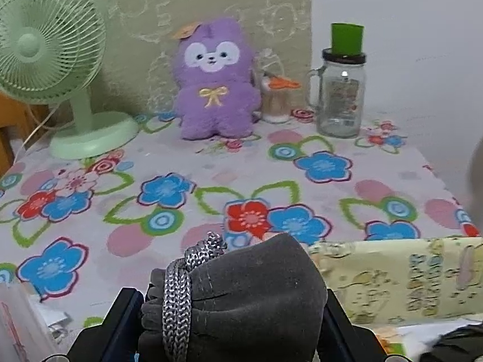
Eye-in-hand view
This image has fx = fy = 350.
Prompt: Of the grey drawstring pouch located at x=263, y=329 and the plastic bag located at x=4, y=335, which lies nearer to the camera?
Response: The grey drawstring pouch.

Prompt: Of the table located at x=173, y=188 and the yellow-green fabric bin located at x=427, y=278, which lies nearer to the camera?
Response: The yellow-green fabric bin.

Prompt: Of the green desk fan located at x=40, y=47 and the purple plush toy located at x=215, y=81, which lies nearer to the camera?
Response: The green desk fan.

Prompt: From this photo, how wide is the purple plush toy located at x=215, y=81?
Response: 12.8 cm.

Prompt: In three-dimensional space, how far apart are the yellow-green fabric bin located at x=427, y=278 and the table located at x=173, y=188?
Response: 32.8 cm.

